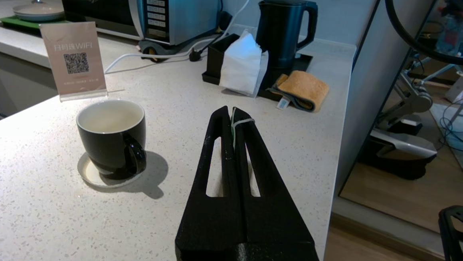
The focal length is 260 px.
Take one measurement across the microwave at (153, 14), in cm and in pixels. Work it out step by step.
Physical size ≈ 56.2 cm
Edge pixels: (65, 14), (217, 14)
Apparent size = 217 − 65 = 152 px
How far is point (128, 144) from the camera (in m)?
0.337
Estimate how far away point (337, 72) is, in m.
0.784
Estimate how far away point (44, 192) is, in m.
0.359
